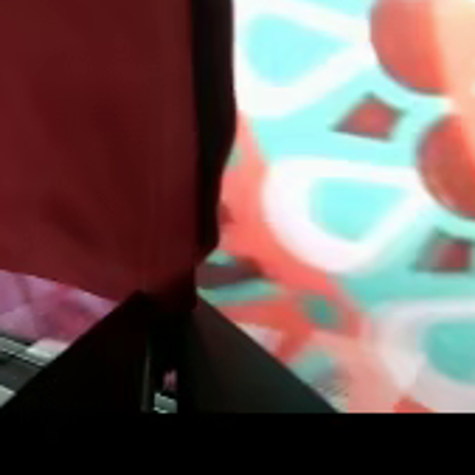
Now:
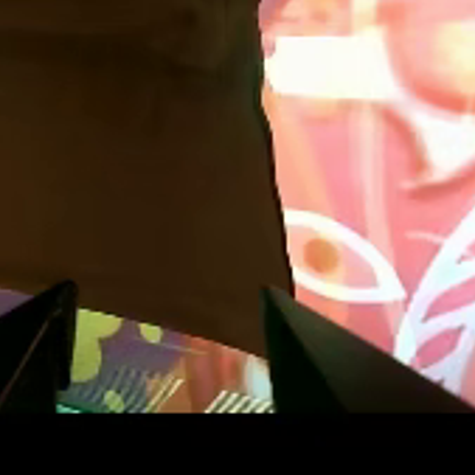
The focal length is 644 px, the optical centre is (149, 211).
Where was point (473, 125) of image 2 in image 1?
out of view
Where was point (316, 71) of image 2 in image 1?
out of view
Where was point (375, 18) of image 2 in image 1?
out of view
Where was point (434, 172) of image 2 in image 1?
out of view
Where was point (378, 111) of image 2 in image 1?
out of view
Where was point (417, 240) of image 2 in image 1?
out of view
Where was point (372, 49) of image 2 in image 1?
out of view
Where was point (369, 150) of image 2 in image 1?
out of view
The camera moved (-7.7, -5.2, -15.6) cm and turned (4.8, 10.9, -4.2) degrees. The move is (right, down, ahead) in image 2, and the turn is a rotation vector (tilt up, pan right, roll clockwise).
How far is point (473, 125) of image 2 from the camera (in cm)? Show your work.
Match in image 1: out of view, so can't triangulate
Estimated depth ~ 28.3 cm
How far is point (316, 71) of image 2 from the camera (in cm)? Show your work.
Match in image 1: out of view, so can't triangulate
Estimated depth ~ 30.8 cm
